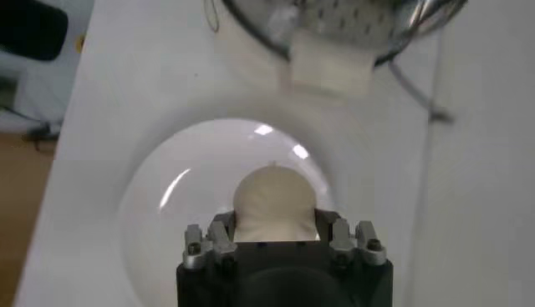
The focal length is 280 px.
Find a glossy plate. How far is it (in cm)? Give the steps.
Position in the image: (188, 177)
Edge pixels: (121, 253), (299, 143)
Span in pixels = sqrt((299 - 121)^2 + (253 - 143)^2) = 209 px
True span ≈ 29.3 cm
Distance = focal length * true span / span in pixels = 280 * 29.3 / 209 = 39.3 cm
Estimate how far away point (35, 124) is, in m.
0.822
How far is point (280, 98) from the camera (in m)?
0.453
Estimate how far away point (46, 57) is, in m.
0.809
